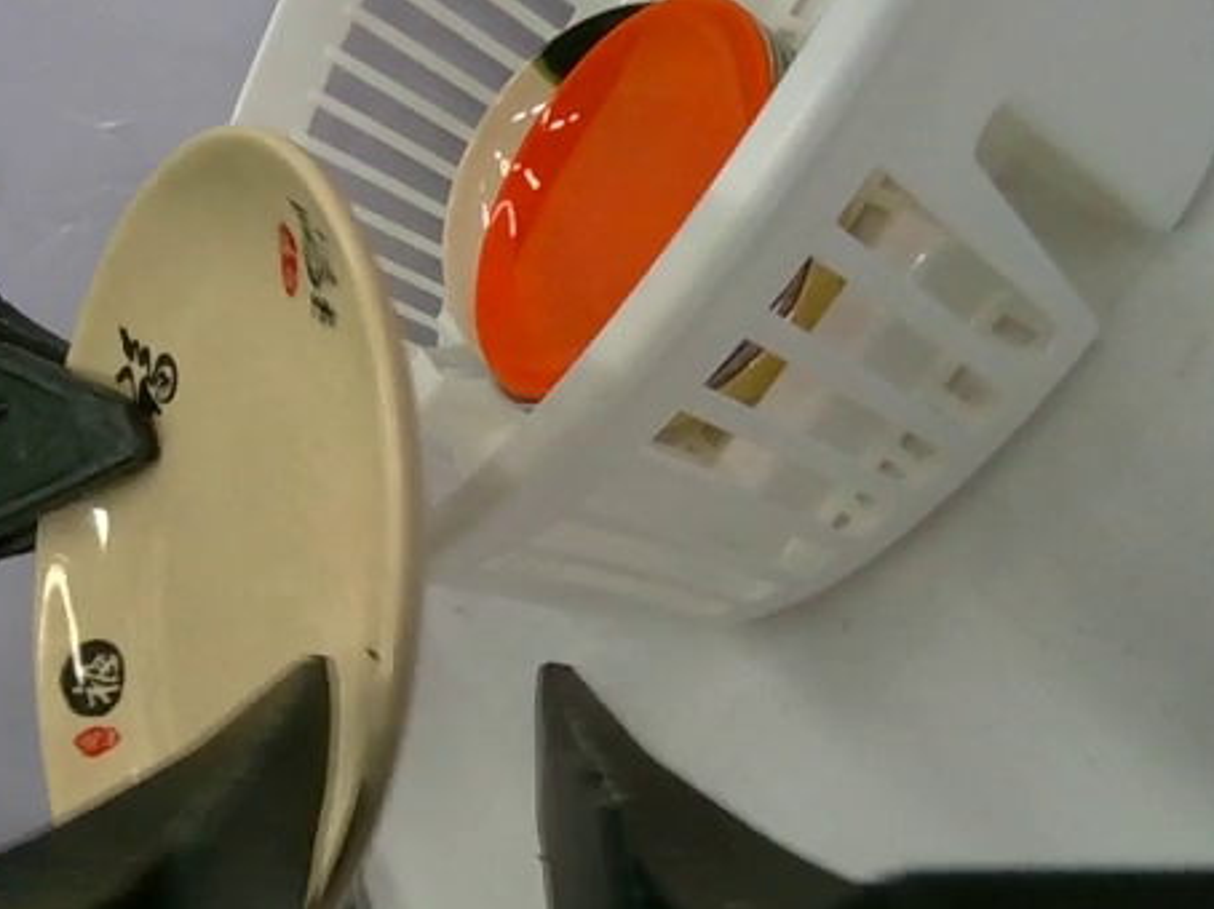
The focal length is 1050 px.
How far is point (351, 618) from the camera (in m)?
0.158
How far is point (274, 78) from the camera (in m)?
0.509
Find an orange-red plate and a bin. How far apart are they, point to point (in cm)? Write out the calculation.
Orange-red plate: at (627, 153), depth ~ 38.5 cm
Bin: at (961, 209), depth ~ 23.4 cm
Gap in the image plane ~ 9.0 cm
Depth gap = 38.5 - 23.4 = 15.1 cm
Distance = sqrt(gap in the image plane**2 + depth gap**2) = sqrt(9.0**2 + 15.1**2) = 17.6 cm
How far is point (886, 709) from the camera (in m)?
0.321
